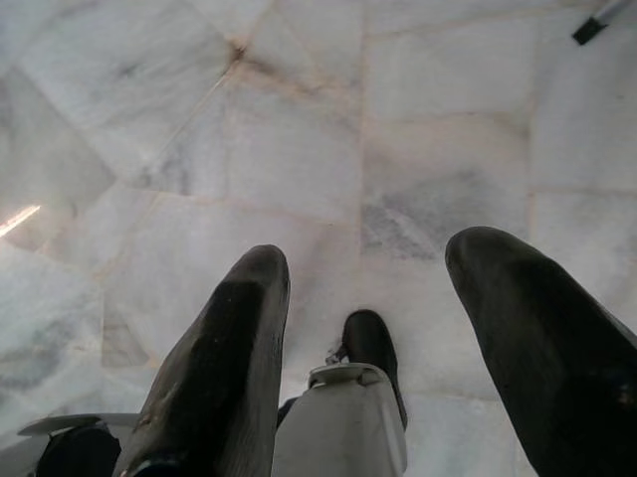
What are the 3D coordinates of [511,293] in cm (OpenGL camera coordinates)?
(3.5, -1.1, -7.3)

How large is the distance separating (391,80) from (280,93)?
0.189m

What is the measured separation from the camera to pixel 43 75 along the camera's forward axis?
81.5 centimetres

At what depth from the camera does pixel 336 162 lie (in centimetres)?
66.8

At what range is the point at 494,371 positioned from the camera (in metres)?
0.081

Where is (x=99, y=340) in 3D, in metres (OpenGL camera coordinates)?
(-0.396, -0.188, -0.717)

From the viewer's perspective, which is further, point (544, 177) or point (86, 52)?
point (86, 52)

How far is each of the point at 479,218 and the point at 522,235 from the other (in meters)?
0.068

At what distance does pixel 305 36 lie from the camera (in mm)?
686

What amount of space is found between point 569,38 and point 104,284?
878 mm

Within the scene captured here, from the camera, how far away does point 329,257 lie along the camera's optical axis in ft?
2.181

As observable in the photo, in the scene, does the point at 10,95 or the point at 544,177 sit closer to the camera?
the point at 544,177

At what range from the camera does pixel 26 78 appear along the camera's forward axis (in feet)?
2.707

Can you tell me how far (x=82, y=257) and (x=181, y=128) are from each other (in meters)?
0.299

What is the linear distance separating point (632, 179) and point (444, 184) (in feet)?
0.898

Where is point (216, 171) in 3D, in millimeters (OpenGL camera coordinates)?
(-180, 113, -701)

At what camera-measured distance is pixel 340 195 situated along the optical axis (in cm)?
66.6

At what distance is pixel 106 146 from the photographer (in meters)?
0.739

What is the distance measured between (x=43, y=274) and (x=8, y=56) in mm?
486

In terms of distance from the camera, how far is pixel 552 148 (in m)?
0.619

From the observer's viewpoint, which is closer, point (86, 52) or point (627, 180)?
point (627, 180)
